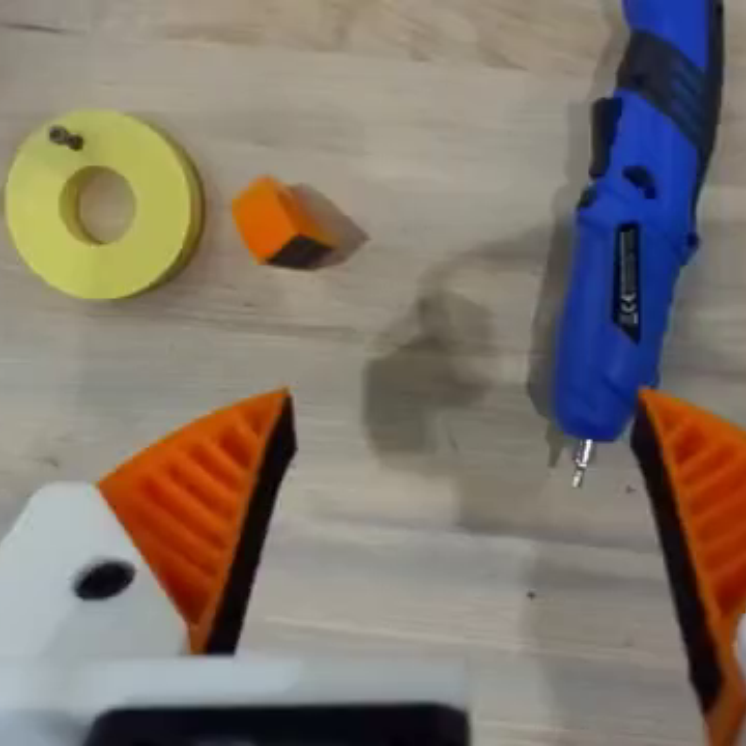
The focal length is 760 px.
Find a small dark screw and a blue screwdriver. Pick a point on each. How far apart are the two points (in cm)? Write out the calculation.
Small dark screw: pixel (61, 135), depth ≈ 35.2 cm
Blue screwdriver: pixel (653, 123), depth ≈ 32.8 cm
Difference in the image plane ≈ 26.8 cm
Depth difference = 35.2 - 32.8 = 2.4 cm
Straight-line distance = √(difference in the image plane² + depth difference²) = √(26.8² + 2.4²) = 26.9 cm
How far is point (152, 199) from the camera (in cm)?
35.7
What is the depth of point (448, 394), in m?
0.378
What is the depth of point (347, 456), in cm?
38.2
